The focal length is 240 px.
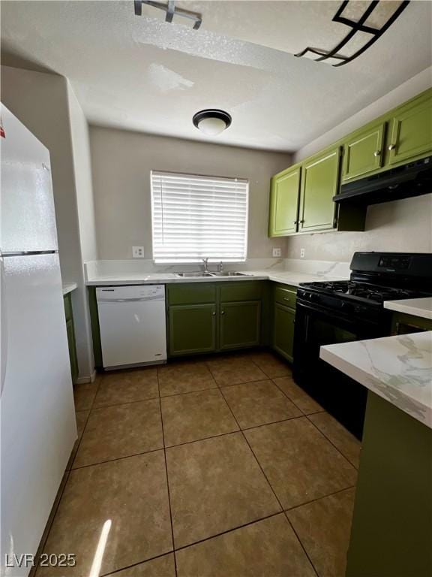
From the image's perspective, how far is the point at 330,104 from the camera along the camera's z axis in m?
2.00

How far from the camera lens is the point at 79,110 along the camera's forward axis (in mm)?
2066

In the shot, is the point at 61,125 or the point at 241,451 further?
the point at 61,125

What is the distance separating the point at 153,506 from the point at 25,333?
3.29 ft

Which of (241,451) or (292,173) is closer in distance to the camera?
(241,451)

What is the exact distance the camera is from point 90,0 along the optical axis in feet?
3.82

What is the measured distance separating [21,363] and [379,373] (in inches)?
44.8

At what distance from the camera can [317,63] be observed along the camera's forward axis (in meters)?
1.55

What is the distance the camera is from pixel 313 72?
1636mm

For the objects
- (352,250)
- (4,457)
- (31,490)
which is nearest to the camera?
(4,457)

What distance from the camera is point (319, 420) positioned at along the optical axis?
67.8 inches

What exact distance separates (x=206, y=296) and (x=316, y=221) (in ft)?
4.27

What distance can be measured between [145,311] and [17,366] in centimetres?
147

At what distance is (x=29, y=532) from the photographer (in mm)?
868

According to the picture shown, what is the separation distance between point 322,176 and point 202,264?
157 centimetres

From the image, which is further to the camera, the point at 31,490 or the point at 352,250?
the point at 352,250

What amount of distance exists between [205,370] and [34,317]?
1.72 metres

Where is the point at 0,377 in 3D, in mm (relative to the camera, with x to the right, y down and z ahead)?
(-651, 268, 718)

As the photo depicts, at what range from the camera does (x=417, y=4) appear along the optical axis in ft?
3.78

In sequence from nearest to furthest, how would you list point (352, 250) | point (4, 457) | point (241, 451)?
1. point (4, 457)
2. point (241, 451)
3. point (352, 250)

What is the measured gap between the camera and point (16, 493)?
0.79m

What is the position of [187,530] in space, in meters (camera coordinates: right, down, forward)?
(-0.13, 1.07, 1.05)

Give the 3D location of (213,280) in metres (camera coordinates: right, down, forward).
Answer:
(-0.03, -0.08, 2.46)
